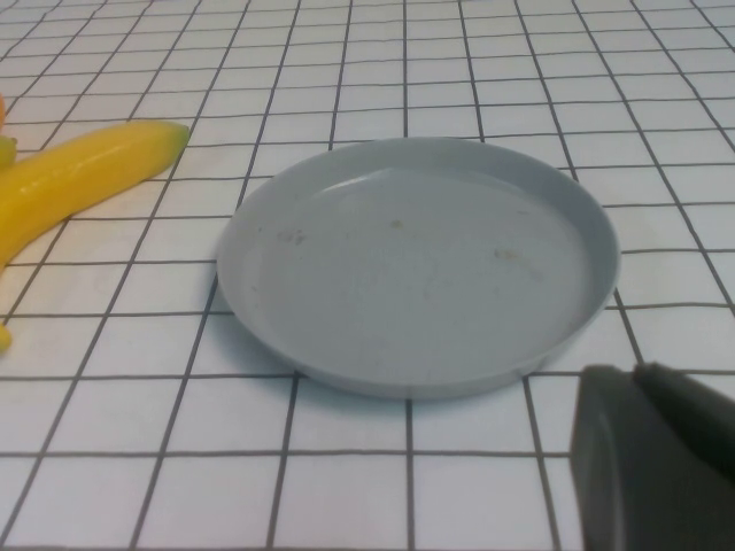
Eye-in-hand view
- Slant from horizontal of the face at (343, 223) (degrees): 1°
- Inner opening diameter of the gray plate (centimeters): 18.2 centimeters
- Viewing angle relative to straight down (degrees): 50°
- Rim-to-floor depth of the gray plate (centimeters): 1.6 centimeters
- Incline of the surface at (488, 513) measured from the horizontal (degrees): 0°
